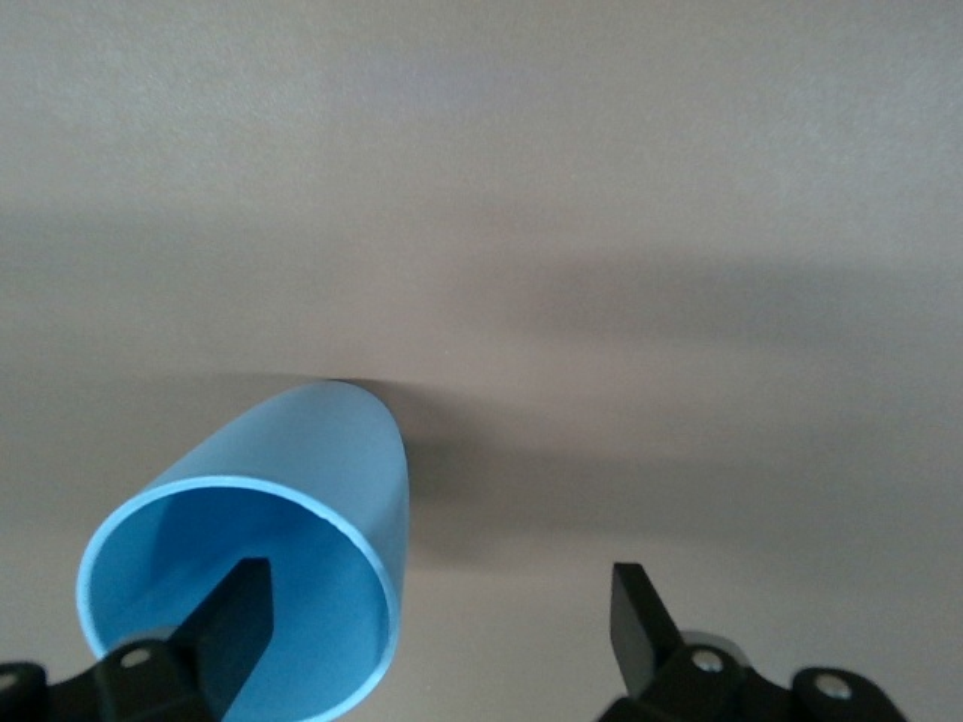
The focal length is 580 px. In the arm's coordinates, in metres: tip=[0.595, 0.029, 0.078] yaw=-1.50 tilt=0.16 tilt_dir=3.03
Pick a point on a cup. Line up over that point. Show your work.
Cup: at (300, 467)
Where the gripper would land: (462, 454)
Gap right in the image ≈ -0.035 m
Gap up in the image ≈ 0.038 m (measured parallel to the ground, though from here the point appears below the landing spot)
Image right, in the arm's axes = (cos(yaw), sin(yaw)) = (cos(-1.50), sin(-1.50)) = (0.071, -0.997)
Image up, in the arm's axes = (-sin(yaw), cos(yaw)) = (0.997, 0.071)
Move = gap right * image right + gap up * image up = -0.035 * (0.071, -0.997) + 0.038 * (0.997, 0.071) = (0.035, 0.038) m
Goal = tip + move = (0.595, 0.029) + (0.035, 0.038) = (0.630, 0.067) m
Length of the move = sqrt(0.035^2 + 0.038^2) = 0.052 m
Lined up before moving (within 0.02 m)? 0.052 >= 0.02, so no
